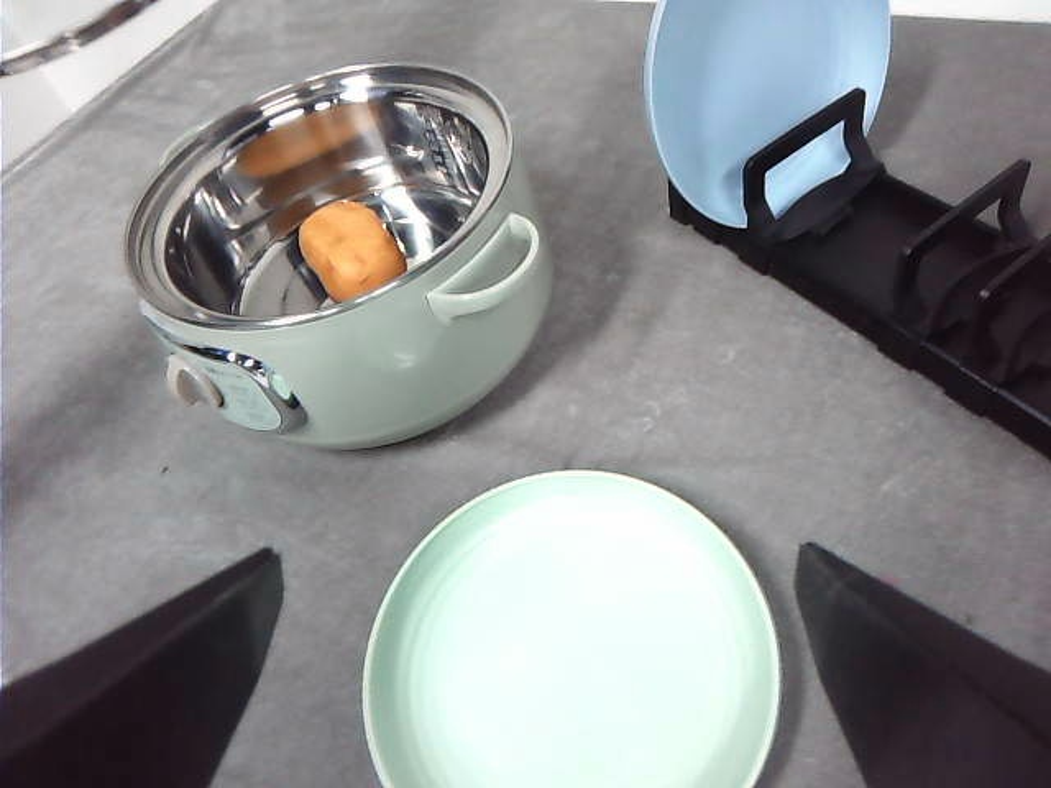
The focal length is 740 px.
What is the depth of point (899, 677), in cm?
8.7
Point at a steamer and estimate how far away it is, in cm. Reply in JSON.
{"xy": [421, 371], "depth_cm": 41.5}
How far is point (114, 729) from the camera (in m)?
0.075
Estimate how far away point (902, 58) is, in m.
0.626
